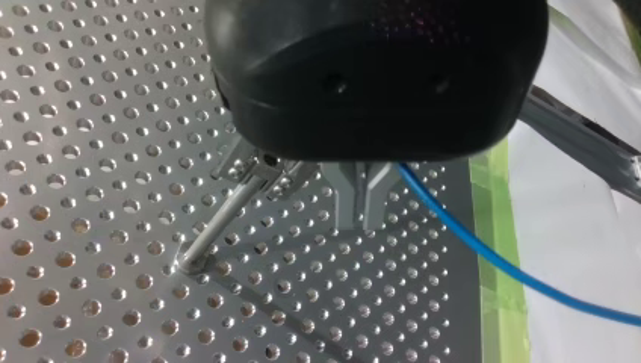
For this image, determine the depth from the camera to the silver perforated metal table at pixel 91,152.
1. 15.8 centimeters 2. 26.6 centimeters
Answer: 2
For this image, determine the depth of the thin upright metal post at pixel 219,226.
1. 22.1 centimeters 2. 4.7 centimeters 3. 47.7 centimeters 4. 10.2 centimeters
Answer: 1
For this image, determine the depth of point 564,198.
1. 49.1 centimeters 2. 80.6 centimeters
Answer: 1
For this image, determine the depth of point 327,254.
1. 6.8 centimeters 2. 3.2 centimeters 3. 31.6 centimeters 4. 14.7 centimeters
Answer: 3
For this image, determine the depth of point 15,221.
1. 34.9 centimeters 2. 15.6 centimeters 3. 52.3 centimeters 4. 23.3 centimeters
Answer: 4
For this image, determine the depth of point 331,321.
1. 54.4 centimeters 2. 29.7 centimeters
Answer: 2
